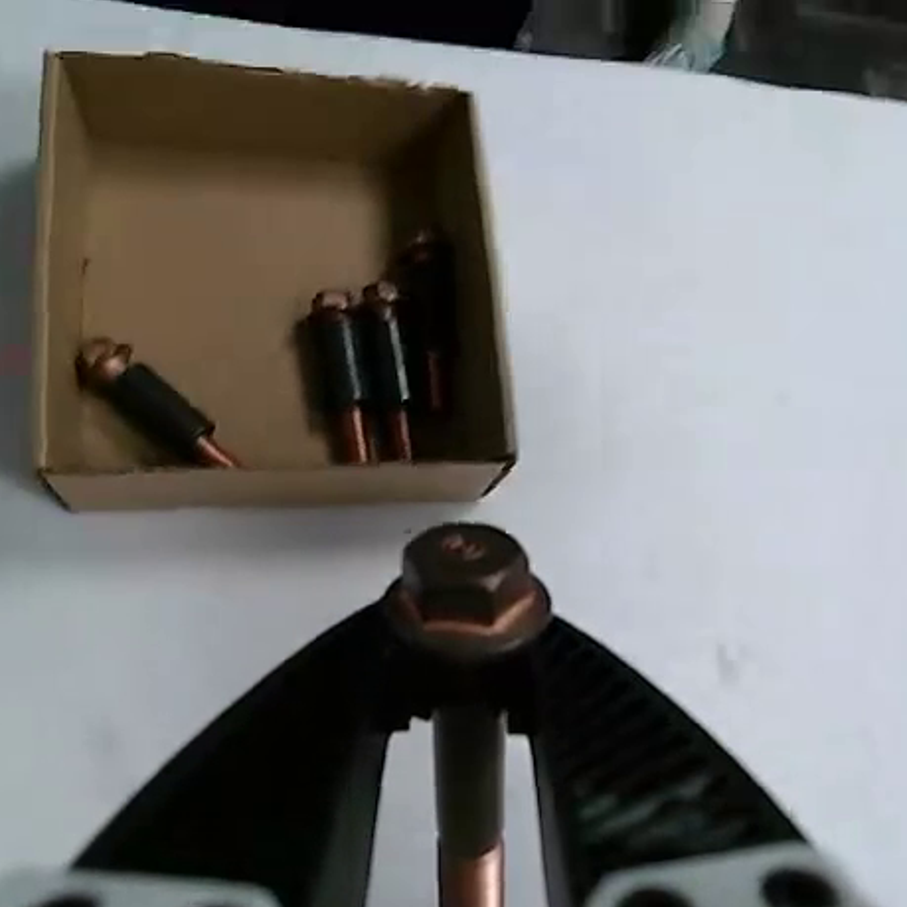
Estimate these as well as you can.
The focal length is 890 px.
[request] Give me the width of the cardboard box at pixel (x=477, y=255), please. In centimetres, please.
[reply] 15.1 centimetres wide.
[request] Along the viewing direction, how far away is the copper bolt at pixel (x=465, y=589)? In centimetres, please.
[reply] Approximately 11.8 centimetres.
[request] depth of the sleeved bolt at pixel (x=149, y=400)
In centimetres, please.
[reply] It's roughly 31.1 centimetres from the lens.
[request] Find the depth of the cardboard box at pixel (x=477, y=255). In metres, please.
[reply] It's roughly 0.336 metres from the lens.
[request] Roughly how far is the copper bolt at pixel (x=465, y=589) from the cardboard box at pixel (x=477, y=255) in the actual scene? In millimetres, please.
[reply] Somewhere around 238 millimetres.
